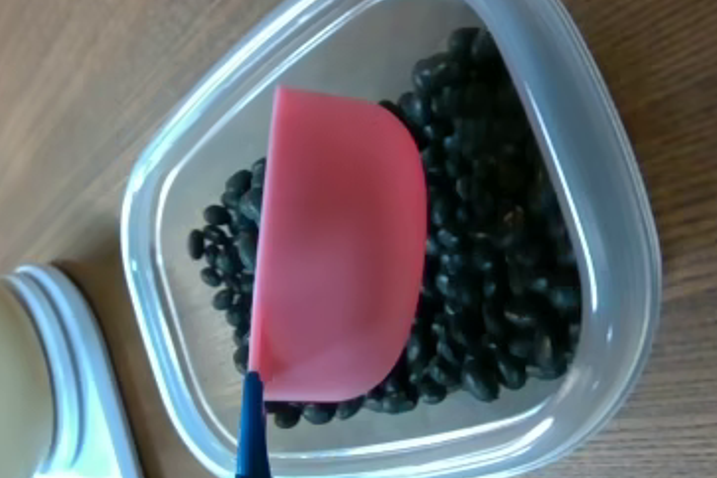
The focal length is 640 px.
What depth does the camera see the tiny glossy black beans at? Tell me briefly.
Around 5.9 inches.

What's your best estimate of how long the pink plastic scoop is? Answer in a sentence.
It comes to about 2.6 inches.

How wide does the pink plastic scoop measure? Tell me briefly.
Roughly 1.4 inches.

